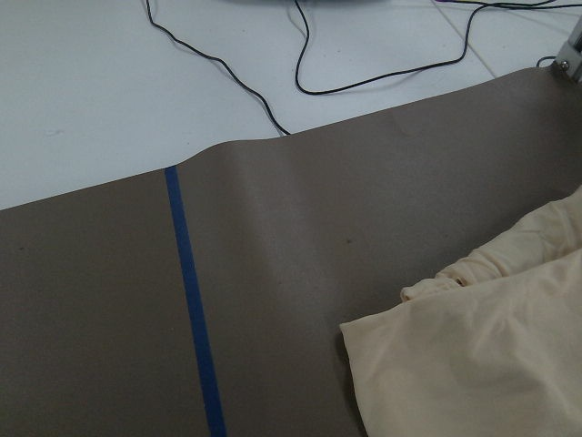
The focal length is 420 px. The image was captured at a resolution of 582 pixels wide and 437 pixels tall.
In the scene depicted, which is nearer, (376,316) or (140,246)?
(376,316)

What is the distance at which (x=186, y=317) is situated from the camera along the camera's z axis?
29.3cm

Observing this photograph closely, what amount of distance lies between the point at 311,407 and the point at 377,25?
0.55 metres

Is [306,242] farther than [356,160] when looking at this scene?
No

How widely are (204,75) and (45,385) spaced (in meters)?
0.44

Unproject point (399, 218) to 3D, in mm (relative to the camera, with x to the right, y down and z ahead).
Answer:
(83, -2, 324)

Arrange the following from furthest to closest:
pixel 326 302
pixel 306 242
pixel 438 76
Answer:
pixel 438 76
pixel 306 242
pixel 326 302

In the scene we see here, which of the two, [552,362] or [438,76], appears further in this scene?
[438,76]

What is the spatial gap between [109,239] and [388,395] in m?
0.23

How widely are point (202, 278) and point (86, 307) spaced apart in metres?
0.08

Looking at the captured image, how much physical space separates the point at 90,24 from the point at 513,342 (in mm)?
715

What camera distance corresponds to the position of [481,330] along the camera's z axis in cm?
25.6

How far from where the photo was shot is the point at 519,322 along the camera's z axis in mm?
265

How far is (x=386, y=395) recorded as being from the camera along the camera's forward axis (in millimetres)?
257

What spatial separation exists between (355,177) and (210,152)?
0.411 feet

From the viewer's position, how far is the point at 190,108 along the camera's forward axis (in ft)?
1.80

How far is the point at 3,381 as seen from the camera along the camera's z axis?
277 millimetres

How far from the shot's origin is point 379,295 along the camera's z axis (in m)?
0.29

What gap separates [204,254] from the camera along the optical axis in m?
0.32

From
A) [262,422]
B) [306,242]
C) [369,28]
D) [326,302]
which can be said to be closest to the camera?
[262,422]

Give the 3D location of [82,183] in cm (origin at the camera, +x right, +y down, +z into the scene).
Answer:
(-24.4, -4.4, 49.4)

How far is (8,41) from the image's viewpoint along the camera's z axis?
0.65 meters

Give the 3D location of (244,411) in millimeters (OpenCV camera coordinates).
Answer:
(-29, 117, 259)
